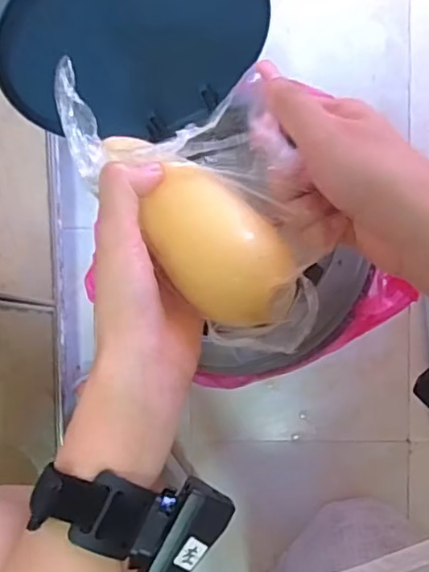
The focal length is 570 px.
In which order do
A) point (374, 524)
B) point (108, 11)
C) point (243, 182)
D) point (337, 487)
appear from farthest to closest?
point (337, 487) → point (374, 524) → point (108, 11) → point (243, 182)

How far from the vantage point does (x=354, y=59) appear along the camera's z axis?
31.90 inches

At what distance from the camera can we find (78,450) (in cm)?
26.0

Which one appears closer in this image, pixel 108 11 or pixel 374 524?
pixel 108 11

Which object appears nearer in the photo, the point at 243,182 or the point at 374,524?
the point at 243,182

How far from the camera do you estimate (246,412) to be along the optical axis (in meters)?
0.752

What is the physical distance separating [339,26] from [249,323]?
0.664m

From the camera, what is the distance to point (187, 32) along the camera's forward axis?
1.429 feet

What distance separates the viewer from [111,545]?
0.250 m

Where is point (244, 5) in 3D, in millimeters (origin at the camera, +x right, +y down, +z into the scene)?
(21, -182, 418)

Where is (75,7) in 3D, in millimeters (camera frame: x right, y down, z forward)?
(-83, -165, 389)

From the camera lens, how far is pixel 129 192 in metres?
0.280

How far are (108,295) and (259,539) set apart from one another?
0.577 metres

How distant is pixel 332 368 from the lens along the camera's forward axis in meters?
0.754

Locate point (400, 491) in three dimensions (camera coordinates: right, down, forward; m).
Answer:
(0.252, 0.279, 0.724)

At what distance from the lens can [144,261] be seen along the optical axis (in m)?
0.284

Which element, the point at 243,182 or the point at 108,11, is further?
the point at 108,11

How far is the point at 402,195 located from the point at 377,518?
481mm

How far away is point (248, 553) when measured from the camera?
0.730 metres

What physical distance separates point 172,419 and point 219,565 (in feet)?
1.811

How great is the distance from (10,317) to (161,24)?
0.309 m

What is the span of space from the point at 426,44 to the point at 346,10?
0.116 m

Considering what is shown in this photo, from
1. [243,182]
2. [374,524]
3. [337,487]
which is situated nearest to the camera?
[243,182]
